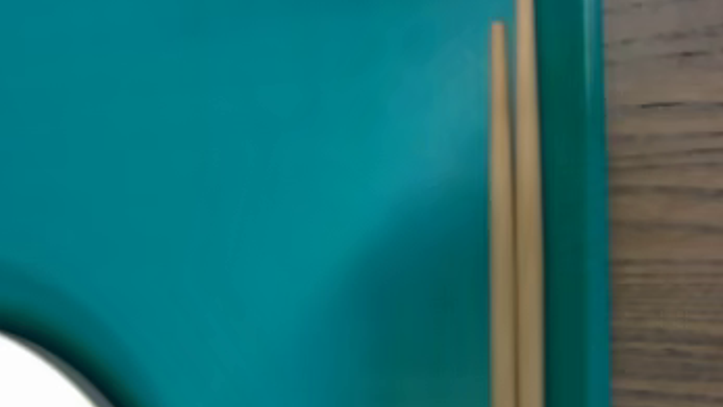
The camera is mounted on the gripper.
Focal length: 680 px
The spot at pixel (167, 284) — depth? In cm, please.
Approx. 22.9 centimeters
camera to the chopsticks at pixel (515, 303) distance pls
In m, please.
Approx. 0.197 meters
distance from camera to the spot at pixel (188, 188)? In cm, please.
Approx. 22.5 centimeters
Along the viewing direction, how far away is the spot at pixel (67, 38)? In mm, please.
Approx. 233 millimeters
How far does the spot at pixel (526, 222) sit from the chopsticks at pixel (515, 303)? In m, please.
Approx. 0.024 meters
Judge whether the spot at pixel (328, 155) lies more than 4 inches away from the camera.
Yep
